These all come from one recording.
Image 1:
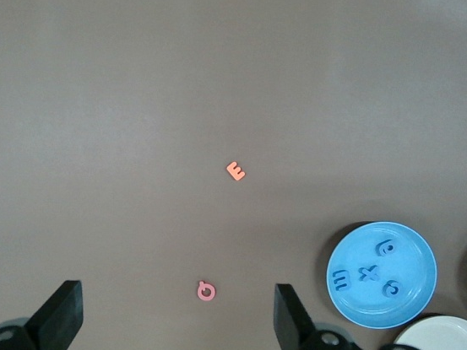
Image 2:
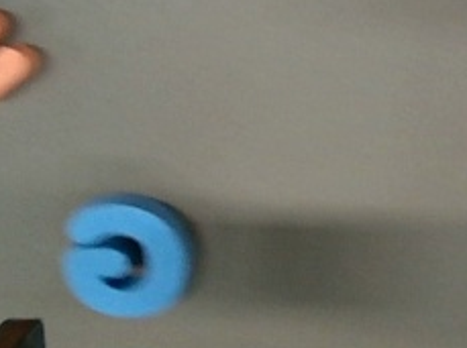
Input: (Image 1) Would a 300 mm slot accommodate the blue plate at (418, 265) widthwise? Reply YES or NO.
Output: YES
